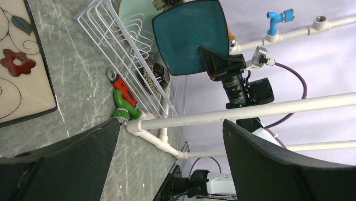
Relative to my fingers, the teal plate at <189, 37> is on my right.
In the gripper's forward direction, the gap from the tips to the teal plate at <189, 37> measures 350 millimeters.
